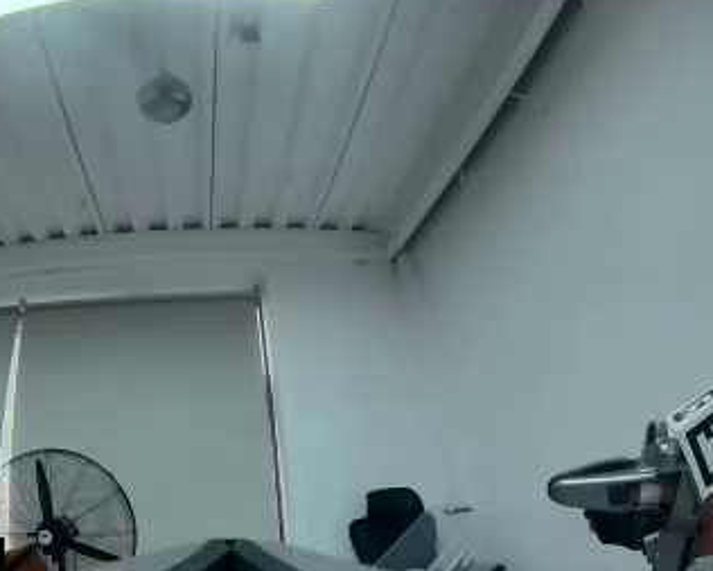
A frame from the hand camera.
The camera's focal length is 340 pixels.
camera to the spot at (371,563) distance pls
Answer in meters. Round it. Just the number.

1.4

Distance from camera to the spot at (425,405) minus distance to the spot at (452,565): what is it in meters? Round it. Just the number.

1.0

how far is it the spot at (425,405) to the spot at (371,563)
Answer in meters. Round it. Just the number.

1.0

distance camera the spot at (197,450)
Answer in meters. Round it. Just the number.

1.6

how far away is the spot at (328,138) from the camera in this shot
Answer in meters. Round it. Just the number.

1.9

